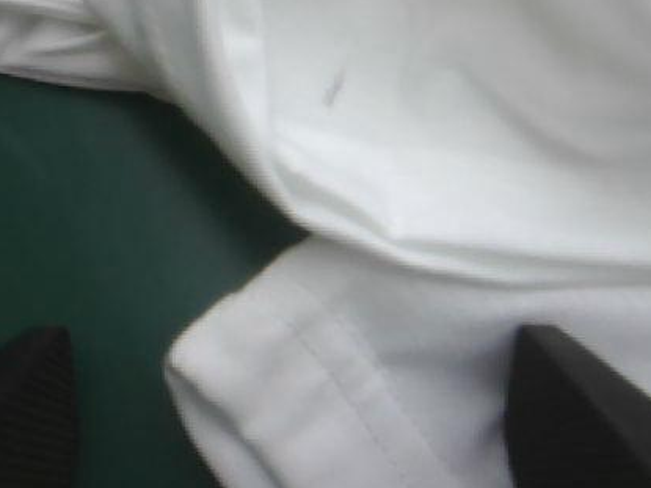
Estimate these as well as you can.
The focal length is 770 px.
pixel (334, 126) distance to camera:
0.116m.
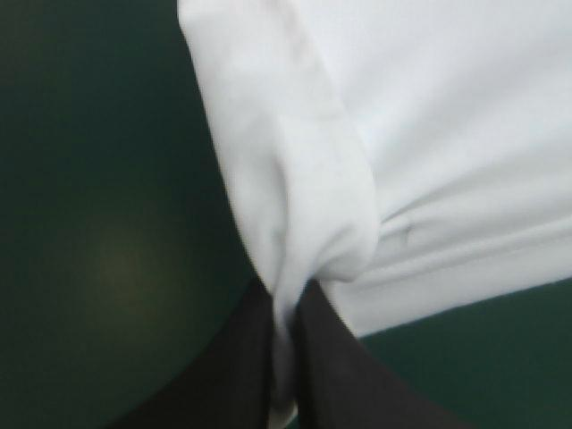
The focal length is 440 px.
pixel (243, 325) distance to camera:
0.090m.
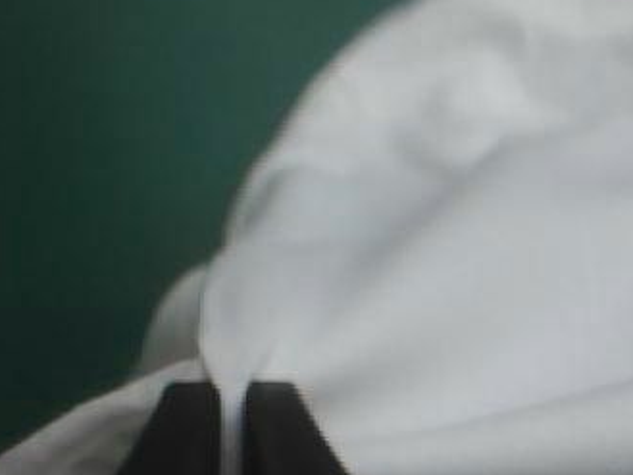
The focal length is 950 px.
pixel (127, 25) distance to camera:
0.425m.
